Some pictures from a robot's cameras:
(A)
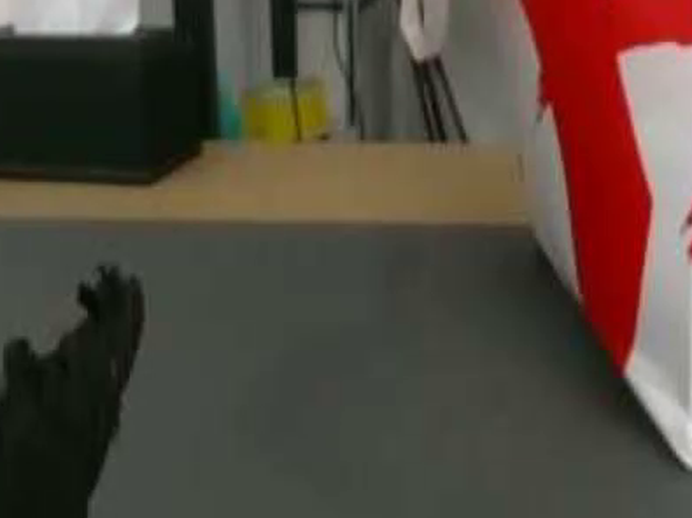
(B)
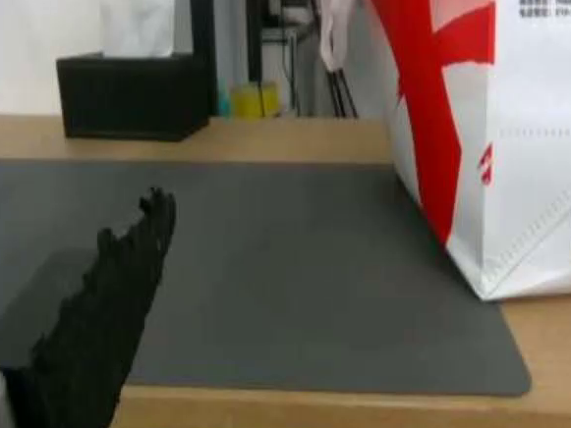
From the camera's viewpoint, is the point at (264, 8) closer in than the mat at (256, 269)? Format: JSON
{"value": false}

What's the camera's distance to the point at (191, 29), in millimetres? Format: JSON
{"value_mm": 1137}

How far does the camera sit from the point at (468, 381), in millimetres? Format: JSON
{"value_mm": 276}

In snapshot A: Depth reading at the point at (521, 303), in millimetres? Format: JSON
{"value_mm": 500}

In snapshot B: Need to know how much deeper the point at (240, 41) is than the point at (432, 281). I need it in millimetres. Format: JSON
{"value_mm": 1120}

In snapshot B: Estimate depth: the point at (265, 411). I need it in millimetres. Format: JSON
{"value_mm": 281}

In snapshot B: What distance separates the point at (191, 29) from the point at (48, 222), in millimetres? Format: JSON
{"value_mm": 711}

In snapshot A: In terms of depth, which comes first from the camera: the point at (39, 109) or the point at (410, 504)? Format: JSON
{"value": "point at (410, 504)"}

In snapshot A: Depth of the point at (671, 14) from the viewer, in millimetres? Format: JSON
{"value_mm": 321}

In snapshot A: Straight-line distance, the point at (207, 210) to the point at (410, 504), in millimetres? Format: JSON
{"value_mm": 393}

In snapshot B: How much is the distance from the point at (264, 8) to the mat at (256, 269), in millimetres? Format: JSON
{"value_mm": 1881}

